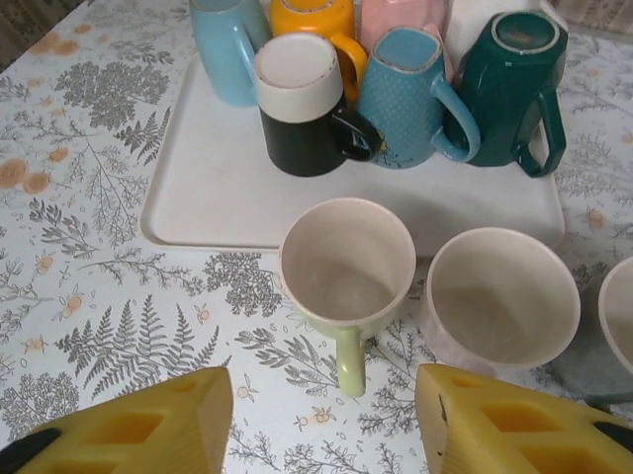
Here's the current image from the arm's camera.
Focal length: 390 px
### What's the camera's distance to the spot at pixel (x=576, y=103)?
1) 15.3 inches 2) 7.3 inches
1

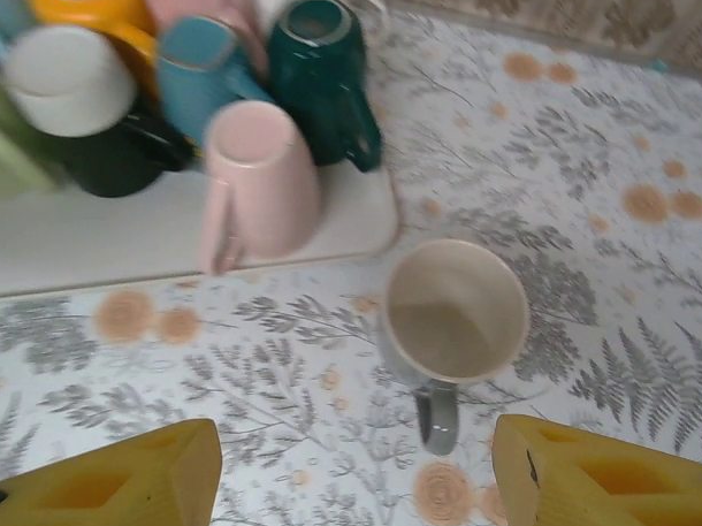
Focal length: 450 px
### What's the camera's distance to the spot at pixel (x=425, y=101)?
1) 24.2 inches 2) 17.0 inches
2

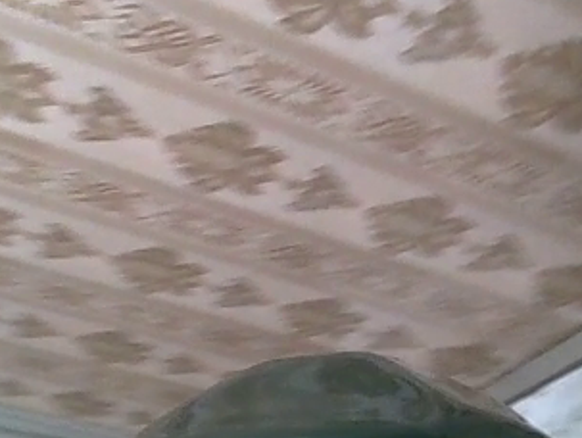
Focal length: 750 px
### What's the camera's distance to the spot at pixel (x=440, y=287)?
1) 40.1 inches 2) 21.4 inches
2

